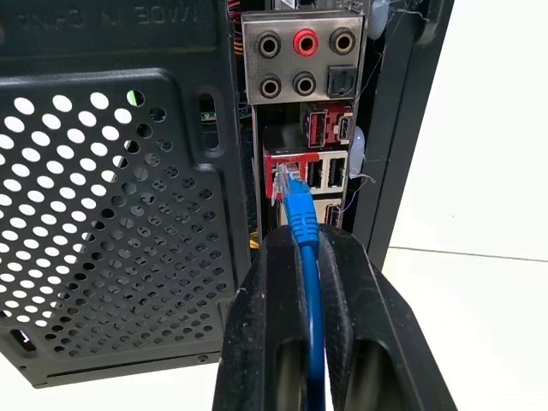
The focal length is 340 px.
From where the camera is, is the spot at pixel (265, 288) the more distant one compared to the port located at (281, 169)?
Nope.
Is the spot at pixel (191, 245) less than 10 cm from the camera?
Nope.
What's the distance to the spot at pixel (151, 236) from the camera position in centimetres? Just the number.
14.0
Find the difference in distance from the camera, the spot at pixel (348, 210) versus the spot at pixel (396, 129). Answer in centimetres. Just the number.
2.3
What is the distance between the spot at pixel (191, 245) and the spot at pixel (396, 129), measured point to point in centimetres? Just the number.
9.5
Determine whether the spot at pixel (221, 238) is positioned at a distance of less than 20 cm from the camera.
Yep.
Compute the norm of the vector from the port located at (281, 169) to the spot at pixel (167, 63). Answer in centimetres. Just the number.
5.3
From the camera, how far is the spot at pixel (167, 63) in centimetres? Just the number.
10.1
